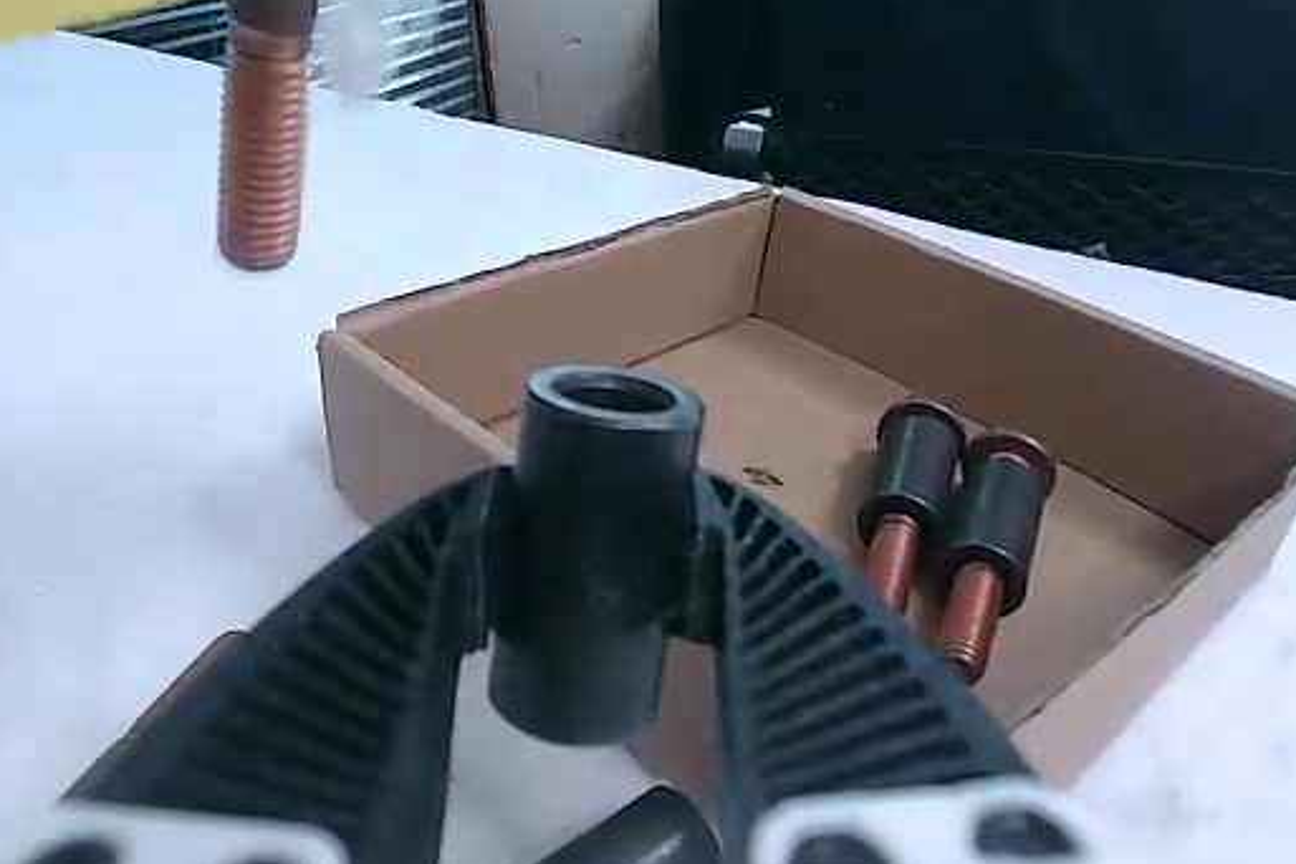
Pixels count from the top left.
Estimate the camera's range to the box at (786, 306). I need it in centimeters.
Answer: 32.3 centimeters.
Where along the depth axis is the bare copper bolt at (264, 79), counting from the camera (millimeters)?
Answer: 123 millimeters.
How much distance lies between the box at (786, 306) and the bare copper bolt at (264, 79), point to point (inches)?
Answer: 8.5 inches.
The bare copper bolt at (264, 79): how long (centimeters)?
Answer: 2.7 centimeters.
